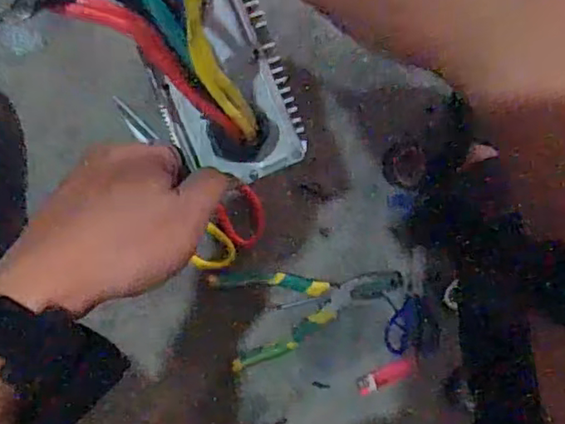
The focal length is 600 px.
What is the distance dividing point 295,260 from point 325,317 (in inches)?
3.11

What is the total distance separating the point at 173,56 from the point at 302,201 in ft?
1.482

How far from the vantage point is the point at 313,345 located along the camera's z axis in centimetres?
73.3

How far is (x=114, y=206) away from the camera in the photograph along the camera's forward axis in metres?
0.290

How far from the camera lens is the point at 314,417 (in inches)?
28.83

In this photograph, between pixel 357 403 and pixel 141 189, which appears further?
pixel 357 403

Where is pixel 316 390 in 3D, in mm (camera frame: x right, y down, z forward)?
(42, 218, 736)

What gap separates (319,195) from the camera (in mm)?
721

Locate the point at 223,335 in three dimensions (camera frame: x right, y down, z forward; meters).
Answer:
(-0.070, 0.146, 0.712)

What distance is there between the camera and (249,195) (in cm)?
69.6

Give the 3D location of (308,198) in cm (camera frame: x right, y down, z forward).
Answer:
(3.1, -1.6, 71.9)

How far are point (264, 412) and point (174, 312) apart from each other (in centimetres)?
16.3

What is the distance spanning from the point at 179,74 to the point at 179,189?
0.058m

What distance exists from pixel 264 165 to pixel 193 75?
0.303 feet

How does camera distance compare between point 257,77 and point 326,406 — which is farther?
point 326,406

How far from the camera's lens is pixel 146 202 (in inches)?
11.65

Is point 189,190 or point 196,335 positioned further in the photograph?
point 196,335

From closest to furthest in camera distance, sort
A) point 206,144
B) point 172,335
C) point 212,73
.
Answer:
1. point 212,73
2. point 206,144
3. point 172,335

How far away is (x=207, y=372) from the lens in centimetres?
71.4

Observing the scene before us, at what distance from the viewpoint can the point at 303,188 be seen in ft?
2.348

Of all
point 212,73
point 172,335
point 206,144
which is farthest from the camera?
point 172,335

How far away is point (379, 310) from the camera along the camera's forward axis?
2.409 ft
